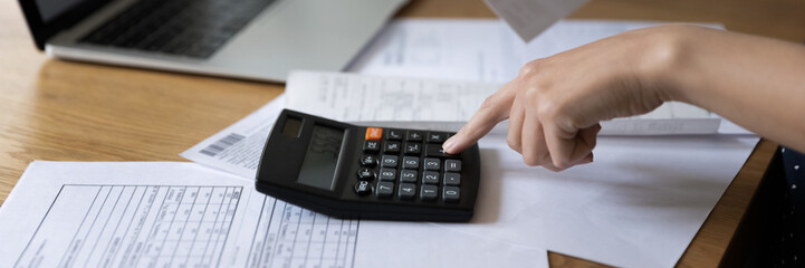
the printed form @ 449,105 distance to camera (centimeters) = 61.1
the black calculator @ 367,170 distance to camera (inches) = 20.5
